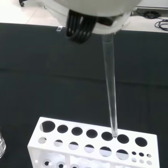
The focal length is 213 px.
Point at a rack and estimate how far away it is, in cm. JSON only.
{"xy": [92, 140], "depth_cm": 39.7}
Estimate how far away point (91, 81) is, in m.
0.658
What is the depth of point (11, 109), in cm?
58.5
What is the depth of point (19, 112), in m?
0.574
